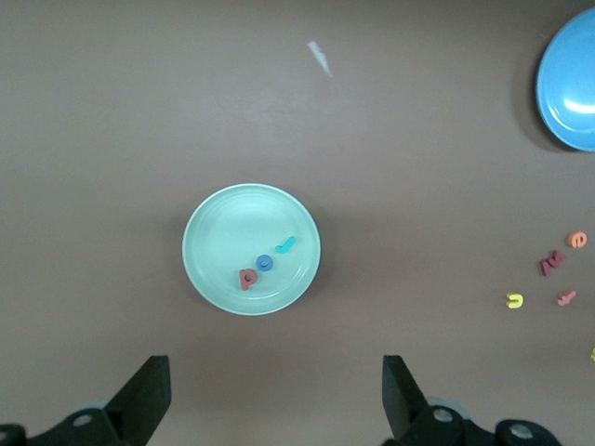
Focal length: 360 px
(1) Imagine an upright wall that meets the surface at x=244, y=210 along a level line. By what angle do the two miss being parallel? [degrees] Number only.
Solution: 86
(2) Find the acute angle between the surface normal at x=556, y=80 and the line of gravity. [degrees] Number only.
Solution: 9
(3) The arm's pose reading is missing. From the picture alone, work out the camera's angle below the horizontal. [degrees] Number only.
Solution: 79
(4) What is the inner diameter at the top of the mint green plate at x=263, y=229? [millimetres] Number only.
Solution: 185
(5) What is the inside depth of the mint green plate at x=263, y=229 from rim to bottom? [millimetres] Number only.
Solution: 20
